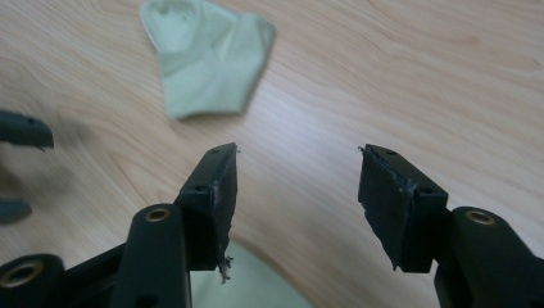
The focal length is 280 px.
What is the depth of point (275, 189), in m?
0.174
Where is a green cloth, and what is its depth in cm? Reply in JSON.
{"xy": [212, 41], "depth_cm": 21.6}
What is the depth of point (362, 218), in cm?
16.3
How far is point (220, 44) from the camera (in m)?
0.214
